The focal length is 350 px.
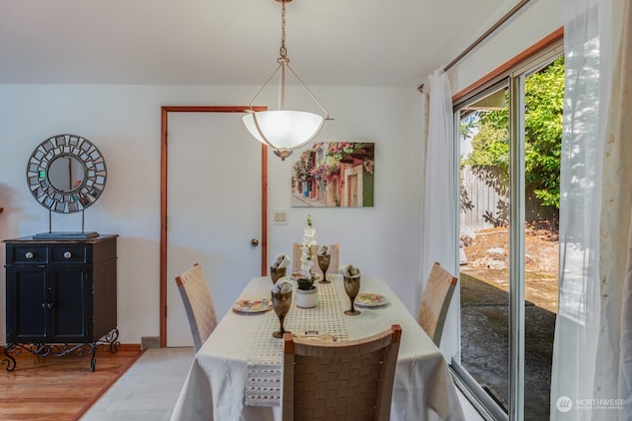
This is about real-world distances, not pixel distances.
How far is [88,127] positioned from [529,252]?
361 cm

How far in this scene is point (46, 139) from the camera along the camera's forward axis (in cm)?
314

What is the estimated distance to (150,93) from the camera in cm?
319

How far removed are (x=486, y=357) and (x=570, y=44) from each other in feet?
6.73

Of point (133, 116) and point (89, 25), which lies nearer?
point (89, 25)

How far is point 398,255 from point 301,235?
95 centimetres

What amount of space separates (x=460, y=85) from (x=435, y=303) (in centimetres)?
167

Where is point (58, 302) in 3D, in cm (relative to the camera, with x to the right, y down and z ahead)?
(-206, 74, 279)

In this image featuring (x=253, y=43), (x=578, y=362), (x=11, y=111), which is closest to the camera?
(x=578, y=362)

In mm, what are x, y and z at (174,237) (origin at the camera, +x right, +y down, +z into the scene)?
(-1305, 252, 3207)

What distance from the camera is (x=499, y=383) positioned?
7.47 feet

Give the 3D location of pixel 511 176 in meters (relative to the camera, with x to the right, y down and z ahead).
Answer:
(1.12, -0.20, 2.00)

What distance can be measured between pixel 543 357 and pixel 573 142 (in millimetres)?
1256

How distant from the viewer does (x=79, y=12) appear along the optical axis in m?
1.96

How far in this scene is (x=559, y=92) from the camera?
5.44ft

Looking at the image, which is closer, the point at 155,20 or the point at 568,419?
the point at 568,419

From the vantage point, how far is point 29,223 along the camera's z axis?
124 inches

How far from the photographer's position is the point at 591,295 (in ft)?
3.65

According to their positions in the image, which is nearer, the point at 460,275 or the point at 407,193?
the point at 460,275

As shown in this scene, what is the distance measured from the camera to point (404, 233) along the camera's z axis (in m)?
3.30

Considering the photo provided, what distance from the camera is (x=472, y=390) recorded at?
8.04 ft

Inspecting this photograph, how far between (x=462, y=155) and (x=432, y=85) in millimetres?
589

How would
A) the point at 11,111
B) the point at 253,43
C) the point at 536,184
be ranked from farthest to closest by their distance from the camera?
1. the point at 11,111
2. the point at 253,43
3. the point at 536,184
